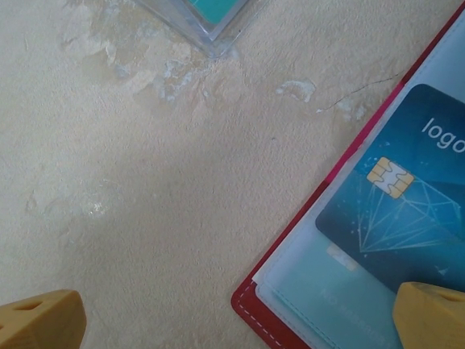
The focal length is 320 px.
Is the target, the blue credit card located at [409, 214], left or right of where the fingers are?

right

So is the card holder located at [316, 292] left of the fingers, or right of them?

right

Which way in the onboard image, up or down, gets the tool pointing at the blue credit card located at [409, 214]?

up

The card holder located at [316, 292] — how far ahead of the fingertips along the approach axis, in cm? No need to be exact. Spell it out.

one centimetre

